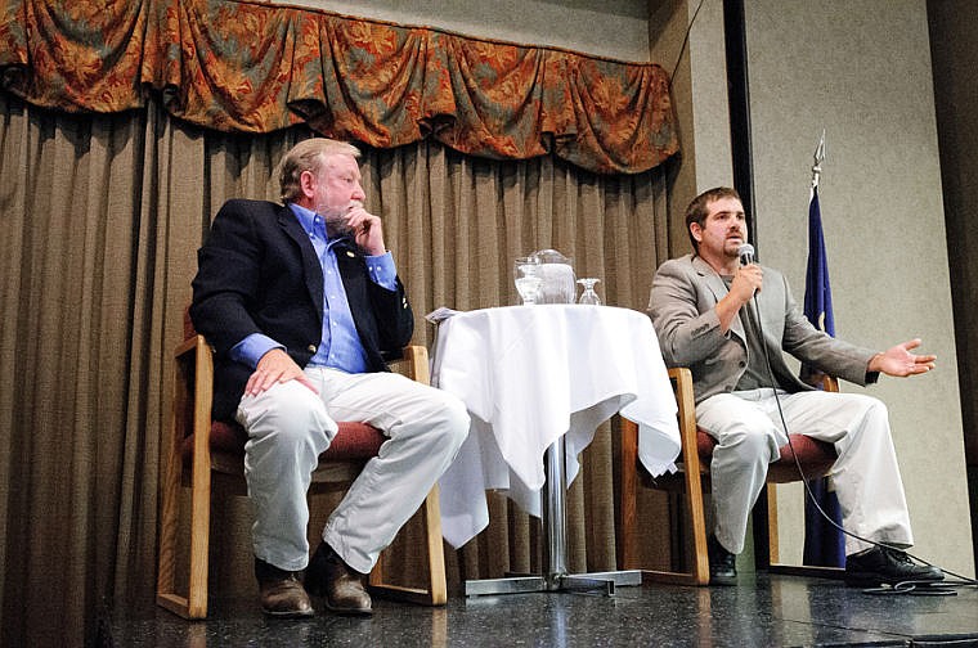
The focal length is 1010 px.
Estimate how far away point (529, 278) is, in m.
2.670
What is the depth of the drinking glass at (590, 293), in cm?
275.2
